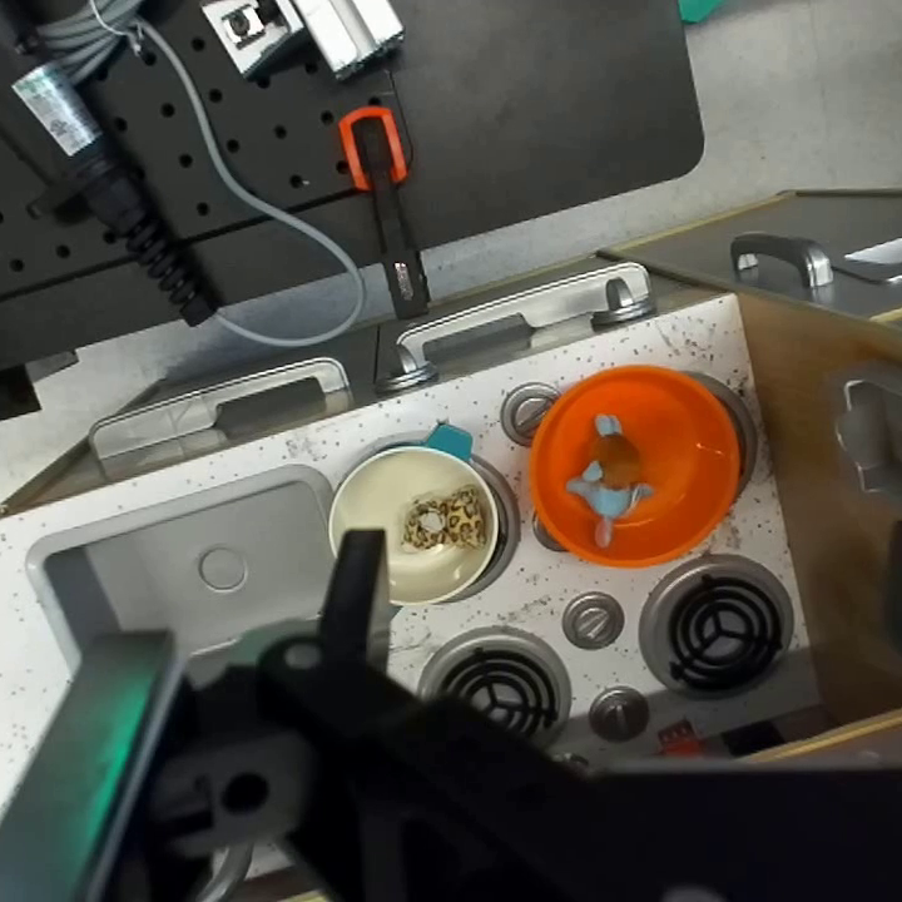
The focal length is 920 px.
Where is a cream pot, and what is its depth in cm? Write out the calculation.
Location: (373, 501)
Opposite edges: (383, 449), (447, 599)
Span in the image = √((447 - 383)² + (599 - 449)²) = 163 px
Actual span ≈ 12.6 cm
Depth = focal length · actual span / span in the image = 920 · 12.6 / 163 = 71.1 cm
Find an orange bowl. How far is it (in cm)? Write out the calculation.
Location: (687, 489)
Opposite edges: (529, 466), (747, 466)
Span in the image = 747 - 529 = 218 px
Actual span ≈ 15.9 cm
Depth = focal length · actual span / span in the image = 920 · 15.9 / 218 = 67.1 cm
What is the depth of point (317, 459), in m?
0.740
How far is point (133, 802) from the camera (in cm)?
8.9
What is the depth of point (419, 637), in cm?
78.2
